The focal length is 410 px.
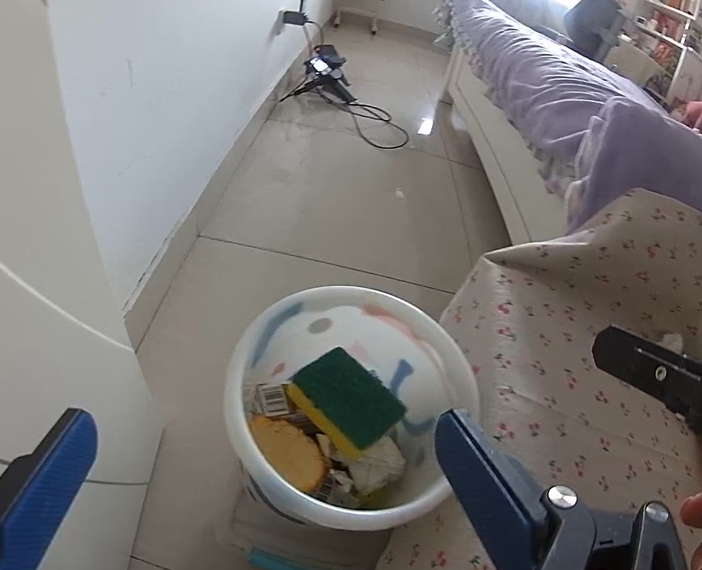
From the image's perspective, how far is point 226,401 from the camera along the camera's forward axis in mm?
243

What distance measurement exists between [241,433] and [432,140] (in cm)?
128.0

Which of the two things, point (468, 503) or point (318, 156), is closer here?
point (468, 503)

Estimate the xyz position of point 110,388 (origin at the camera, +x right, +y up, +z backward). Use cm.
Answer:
(-20.4, -9.0, -29.7)

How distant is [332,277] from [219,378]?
0.300 metres

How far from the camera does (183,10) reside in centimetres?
45.5

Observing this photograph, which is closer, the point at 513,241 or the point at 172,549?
the point at 172,549

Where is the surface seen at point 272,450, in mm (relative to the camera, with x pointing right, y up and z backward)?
(-56, -128, -289)

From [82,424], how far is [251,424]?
0.222m

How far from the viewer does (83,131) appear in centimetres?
32.9

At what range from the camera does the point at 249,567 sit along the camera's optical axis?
404 mm

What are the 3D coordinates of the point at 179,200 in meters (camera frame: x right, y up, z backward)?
(-0.292, 0.150, -0.646)

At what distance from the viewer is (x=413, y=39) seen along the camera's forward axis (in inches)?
101.18

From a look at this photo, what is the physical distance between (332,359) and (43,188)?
0.253 metres

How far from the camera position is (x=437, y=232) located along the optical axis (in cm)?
94.9

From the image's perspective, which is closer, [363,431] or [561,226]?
[363,431]

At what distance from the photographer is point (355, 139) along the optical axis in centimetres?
118.5

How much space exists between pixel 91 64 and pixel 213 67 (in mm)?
383

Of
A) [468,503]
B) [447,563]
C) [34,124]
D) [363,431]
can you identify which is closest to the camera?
[468,503]

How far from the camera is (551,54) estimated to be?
770 millimetres

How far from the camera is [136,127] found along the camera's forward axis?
437 millimetres

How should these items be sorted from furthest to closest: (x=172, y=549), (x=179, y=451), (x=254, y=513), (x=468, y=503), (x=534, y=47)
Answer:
1. (x=534, y=47)
2. (x=179, y=451)
3. (x=172, y=549)
4. (x=254, y=513)
5. (x=468, y=503)

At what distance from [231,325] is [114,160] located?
0.335 m
